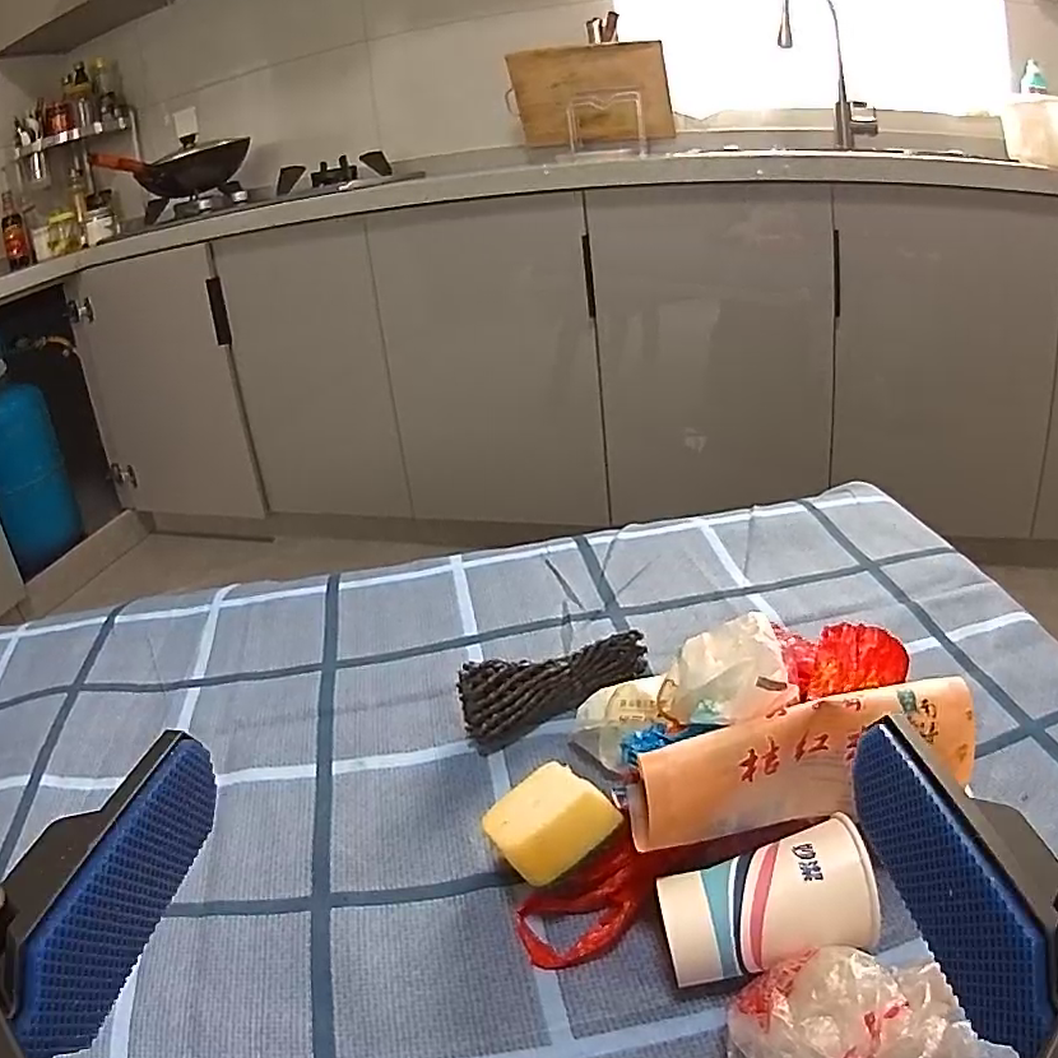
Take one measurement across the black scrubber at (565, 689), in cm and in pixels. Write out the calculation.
True span ≈ 11.3 cm
Edge pixels: (461, 711), (645, 673)
Span in the image = √((645 − 461)² + (711 − 673)²) = 188 px
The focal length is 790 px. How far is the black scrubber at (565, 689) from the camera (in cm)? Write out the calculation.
Depth = focal length × true span ÷ span in the image = 790 × 11.3 ÷ 188 = 47.5 cm
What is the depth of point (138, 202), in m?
2.035
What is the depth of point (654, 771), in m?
0.296
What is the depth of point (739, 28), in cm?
151.2
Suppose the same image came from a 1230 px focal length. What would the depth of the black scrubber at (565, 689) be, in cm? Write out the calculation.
Depth = focal length × true span ÷ span in the image = 1230 × 11.3 ÷ 188 = 73.9 cm
